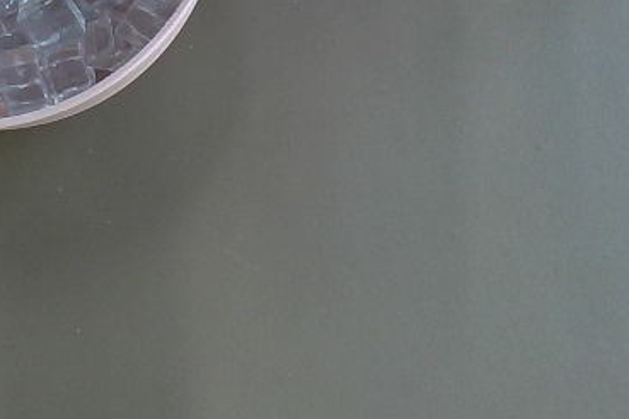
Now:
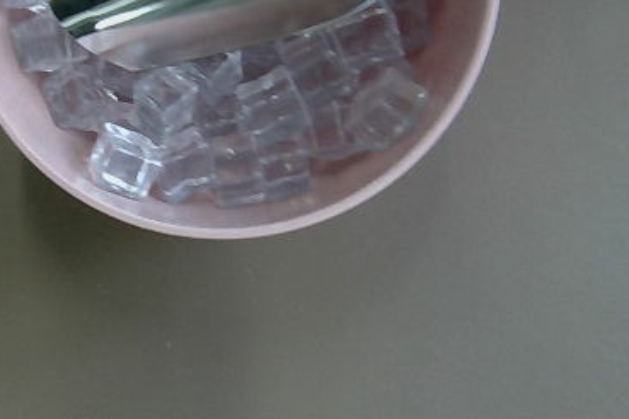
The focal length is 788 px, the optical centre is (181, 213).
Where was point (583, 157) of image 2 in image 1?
[372, 70]
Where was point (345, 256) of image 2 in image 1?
[152, 172]
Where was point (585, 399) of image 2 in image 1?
[377, 299]
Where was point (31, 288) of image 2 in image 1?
out of view
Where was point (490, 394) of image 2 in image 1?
[288, 297]
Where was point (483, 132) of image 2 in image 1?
[279, 50]
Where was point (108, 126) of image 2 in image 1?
out of view
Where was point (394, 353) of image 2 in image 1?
[199, 262]
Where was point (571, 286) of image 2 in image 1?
[363, 193]
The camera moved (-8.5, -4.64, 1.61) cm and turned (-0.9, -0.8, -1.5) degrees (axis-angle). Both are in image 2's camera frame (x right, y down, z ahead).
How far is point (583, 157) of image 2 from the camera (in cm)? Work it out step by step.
Match in image 1: (372, 70)
Lens distortion: small
With the camera's turn undone = (372, 70) rotated by (0.9, 0.8, 1.5) degrees = (388, 62)
Disparity in x = 388 - 583 = -195 px
Pixels from centre = 388 - 181 = 207 px
Depth = (focal length * move right - pixels from centre * move ahead) / disparity = (788 * (-8.5) - 207 * 1.61) / (-195) = (-6698 - 333.27) / (-195) = -7031.27 / (-195) = 36.1 cm
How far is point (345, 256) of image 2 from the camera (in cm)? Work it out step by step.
Match in image 1: (152, 172)
Lens distortion: small
With the camera's turn undone = (152, 172) rotated by (0.9, 0.8, 1.5) degrees = (164, 159)
Disparity in x = 164 - 345 = -181 px
Pixels from centre = 164 - 181 = -17 px
Depth = (focal length * move right - pixels from centre * move ahead) / disparity = (788 * (-8.5) - (-17) * 1.61) / (-181) = (-6698 - (-27.37)) / (-181) = -6670.63 / (-181) = 36.9 cm
